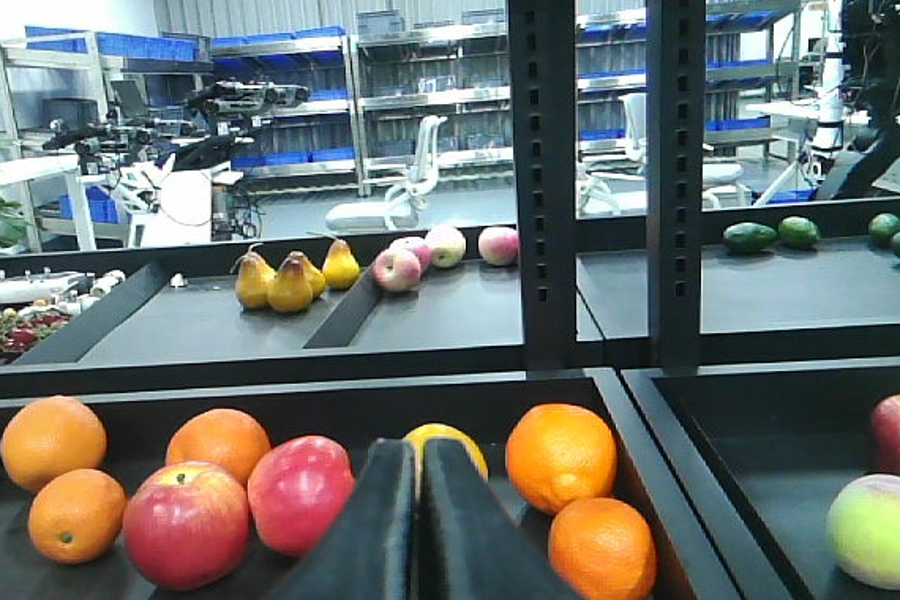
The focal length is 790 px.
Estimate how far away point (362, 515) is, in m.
0.092
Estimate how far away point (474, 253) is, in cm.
153.6
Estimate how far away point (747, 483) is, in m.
0.690
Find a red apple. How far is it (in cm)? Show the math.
Pixel: (185, 531)
Endpoints: (185, 461), (185, 589)
Size in pixels = 589 - 461 = 128 px
True size: about 9.4 cm
Depth = focal length * true size / size in pixels = 790 * 9.4 / 128 = 58.0 cm
